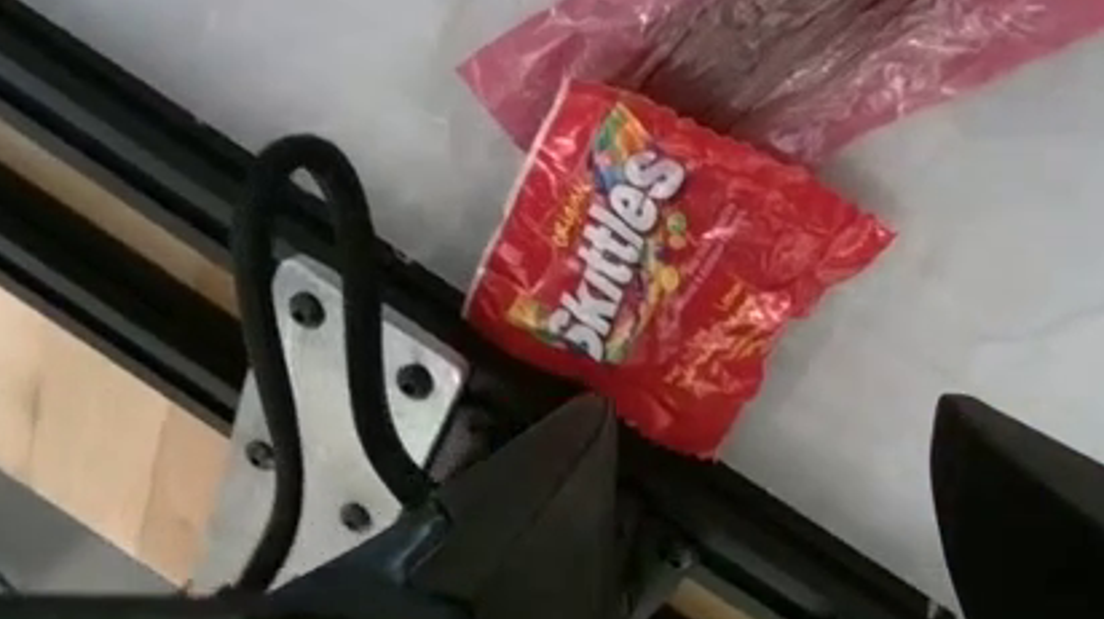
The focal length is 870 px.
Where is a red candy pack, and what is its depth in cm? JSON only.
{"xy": [673, 242], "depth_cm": 16.9}
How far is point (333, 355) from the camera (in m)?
0.204
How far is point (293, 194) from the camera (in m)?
0.209
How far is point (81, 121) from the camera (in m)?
0.204
